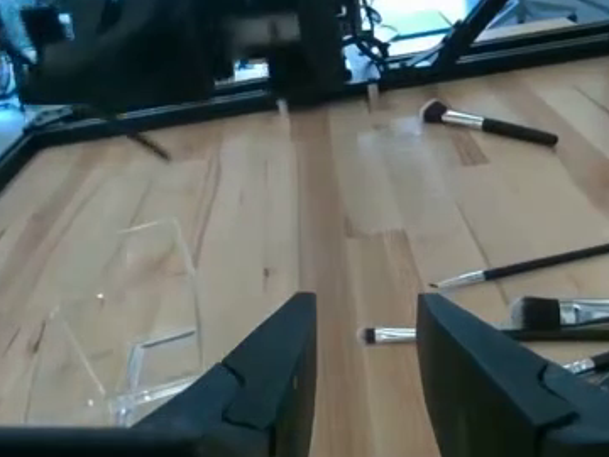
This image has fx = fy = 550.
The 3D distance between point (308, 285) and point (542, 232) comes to 16.4 cm.
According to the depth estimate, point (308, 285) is 36.8 cm from the camera.
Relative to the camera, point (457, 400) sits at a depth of 8.3 cm.
